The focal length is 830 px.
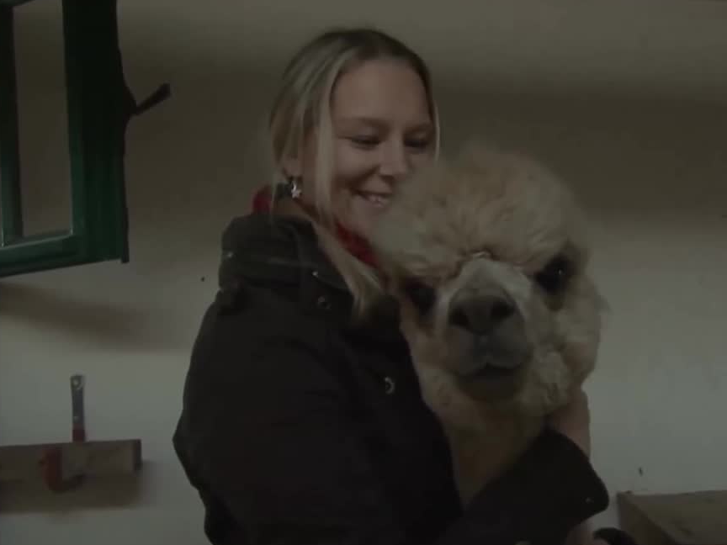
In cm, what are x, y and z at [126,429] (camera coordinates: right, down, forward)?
(-43, 29, 155)

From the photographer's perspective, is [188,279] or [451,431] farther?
[188,279]

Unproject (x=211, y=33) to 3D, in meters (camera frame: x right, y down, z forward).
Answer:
(-0.29, -0.46, 1.61)

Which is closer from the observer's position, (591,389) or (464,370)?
(464,370)

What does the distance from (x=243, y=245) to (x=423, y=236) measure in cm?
20

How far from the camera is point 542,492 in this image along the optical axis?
739 millimetres

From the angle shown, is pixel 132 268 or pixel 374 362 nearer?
pixel 374 362

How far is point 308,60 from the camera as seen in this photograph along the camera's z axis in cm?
98

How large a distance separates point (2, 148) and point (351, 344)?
867 millimetres

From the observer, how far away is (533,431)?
787mm

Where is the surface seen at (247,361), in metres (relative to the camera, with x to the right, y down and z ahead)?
(-0.11, 0.08, 0.78)

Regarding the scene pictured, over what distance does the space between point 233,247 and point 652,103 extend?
1073 millimetres

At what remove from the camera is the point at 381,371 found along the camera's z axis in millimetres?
835

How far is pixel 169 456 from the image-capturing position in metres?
1.55

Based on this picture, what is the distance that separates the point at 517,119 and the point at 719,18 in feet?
1.55

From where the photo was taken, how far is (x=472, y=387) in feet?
2.38

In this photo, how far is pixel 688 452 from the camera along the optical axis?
1.55 metres

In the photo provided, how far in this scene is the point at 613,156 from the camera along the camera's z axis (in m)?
1.58

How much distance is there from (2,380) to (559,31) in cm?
124

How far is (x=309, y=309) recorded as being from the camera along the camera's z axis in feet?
2.66

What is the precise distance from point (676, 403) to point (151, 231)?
1.05 meters
